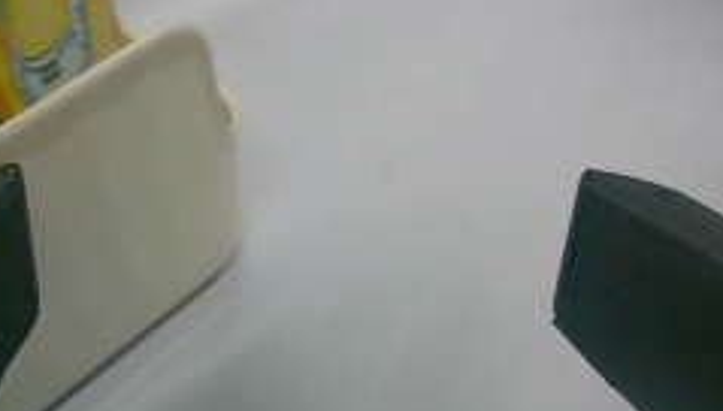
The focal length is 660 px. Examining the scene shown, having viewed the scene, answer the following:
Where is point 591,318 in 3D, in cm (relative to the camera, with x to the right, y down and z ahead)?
(3.1, 1.6, 9.7)

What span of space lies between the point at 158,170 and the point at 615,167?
0.505ft

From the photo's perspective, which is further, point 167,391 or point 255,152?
point 255,152

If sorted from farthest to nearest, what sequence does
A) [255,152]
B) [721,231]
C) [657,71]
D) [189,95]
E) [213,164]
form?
[657,71]
[255,152]
[213,164]
[189,95]
[721,231]

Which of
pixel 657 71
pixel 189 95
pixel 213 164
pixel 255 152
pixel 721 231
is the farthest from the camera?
pixel 657 71

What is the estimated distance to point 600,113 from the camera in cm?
24.9

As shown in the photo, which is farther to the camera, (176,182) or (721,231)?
(176,182)

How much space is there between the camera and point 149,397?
16.5 centimetres

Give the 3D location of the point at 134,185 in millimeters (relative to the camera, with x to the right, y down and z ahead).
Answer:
(-50, -4, 139)

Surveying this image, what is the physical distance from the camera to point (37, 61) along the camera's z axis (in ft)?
0.46

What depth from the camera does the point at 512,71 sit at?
266mm

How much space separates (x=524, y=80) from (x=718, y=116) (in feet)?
0.21

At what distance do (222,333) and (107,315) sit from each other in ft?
0.12

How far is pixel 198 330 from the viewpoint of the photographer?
7.11 inches

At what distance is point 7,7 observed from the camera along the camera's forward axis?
0.426 feet

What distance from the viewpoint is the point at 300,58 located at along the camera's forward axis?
0.891 feet

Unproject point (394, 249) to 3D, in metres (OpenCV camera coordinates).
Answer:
(0.009, 0.014, 0.204)

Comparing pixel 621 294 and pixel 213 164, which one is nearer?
pixel 621 294

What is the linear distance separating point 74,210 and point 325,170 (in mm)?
110

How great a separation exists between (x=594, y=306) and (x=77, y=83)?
3.61 inches

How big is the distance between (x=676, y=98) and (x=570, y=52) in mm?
42

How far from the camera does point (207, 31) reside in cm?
28.6

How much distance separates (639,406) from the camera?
0.291ft
